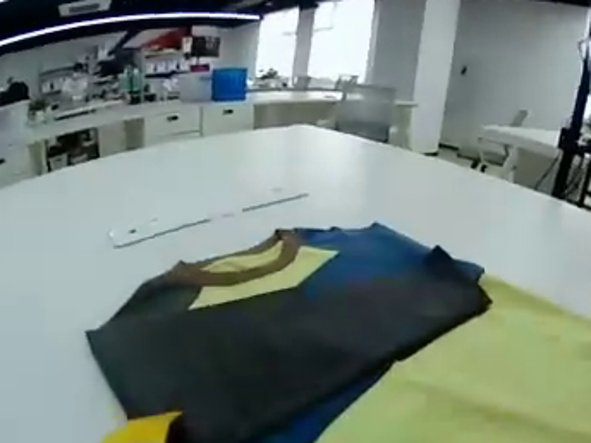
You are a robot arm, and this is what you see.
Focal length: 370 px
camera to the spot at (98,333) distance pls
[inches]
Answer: It's roughly 10.0 in from the lens.
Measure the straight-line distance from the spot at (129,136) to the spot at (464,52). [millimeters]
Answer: Estimated: 4260 mm.
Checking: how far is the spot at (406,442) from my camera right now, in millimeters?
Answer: About 171 mm from the camera.
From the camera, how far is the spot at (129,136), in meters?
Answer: Roughly 2.374 m.
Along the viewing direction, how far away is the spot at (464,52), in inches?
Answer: 167.0 in, roughly.
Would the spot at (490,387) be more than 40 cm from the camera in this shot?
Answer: no
